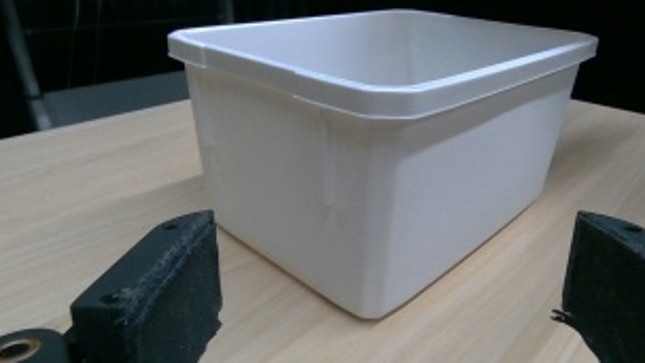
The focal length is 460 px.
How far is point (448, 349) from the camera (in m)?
0.237
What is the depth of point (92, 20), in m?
1.592
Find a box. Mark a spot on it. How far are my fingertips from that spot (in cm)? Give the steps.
Where the fingertips would meet: at (391, 236), depth ~ 11.4 cm
Box: at (378, 115), depth ~ 18.5 cm
Ahead = object depth - fingertip depth = 18.5 - 11.4 = 7.1 cm
Right of the fingertips ~ 0.1 cm
Down from the fingertips ~ -4.4 cm
Total distance = sqrt(ahead**2 + right**2 + down**2) = sqrt(7.1**2 + 0.1**2 + (-4.4)**2) = 8.4 cm
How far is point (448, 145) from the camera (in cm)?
22.9
